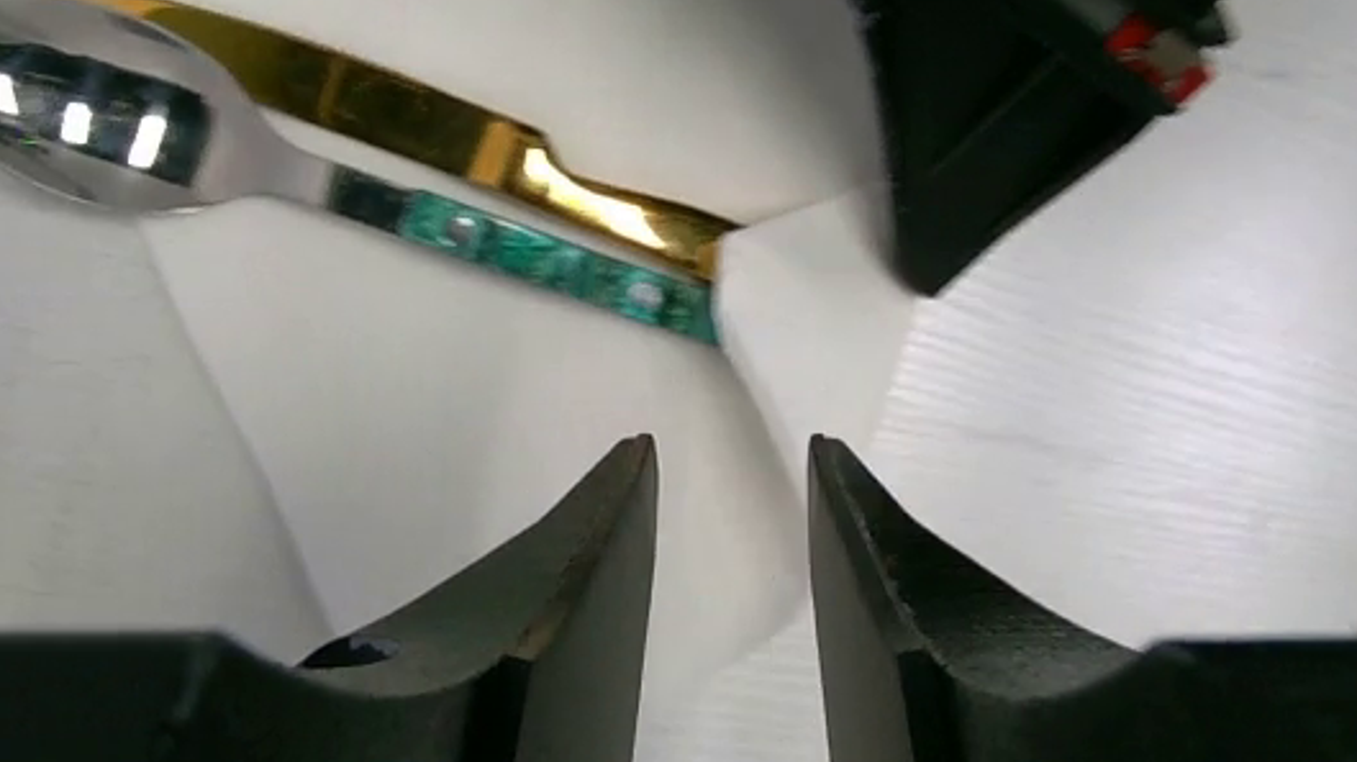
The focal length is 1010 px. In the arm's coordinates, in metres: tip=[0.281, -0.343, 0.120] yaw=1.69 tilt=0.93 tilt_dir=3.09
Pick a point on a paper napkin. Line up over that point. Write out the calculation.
Paper napkin: at (404, 419)
Going straight down, the gripper lands at: (638, 422)
Error right in the picture ≈ -0.055 m
Error up in the picture ≈ 0.002 m
Picture right, in the arm's axes = (cos(yaw), sin(yaw)) = (cos(1.69), sin(1.69)) = (-0.119, 0.993)
Picture up, in the arm's axes = (-sin(yaw), cos(yaw)) = (-0.993, -0.119)
Move = error right * picture right + error up * picture up = -0.055 * (-0.119, 0.993) + 0.002 * (-0.993, -0.119) = (0.005, -0.055) m
Goal = tip + move = (0.281, -0.343) + (0.005, -0.055) = (0.286, -0.398) m
Distance to move = sqrt(0.005^2 + (-0.055)^2) = 0.055 m
Lined up before moving (within 0.02 m)? 0.055 >= 0.02, so no
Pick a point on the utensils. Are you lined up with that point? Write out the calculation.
Utensils: at (404, 109)
Going straight down, the gripper lands at: (638, 422)
Error right in the picture ≈ -0.055 m
Error up in the picture ≈ 0.073 m
Picture right, in the arm's axes = (cos(yaw), sin(yaw)) = (cos(1.69), sin(1.69)) = (-0.119, 0.993)
Picture up, in the arm's axes = (-sin(yaw), cos(yaw)) = (-0.993, -0.119)
Move = error right * picture right + error up * picture up = -0.055 * (-0.119, 0.993) + 0.073 * (-0.993, -0.119) = (-0.066, -0.063) m
Goal = tip + move = (0.281, -0.343) + (-0.066, -0.063) = (0.215, -0.406) m
Distance to move = sqrt((-0.066)^2 + (-0.063)^2) = 0.091 m
Lined up (within 0.02 m)? 0.091 >= 0.02, so no
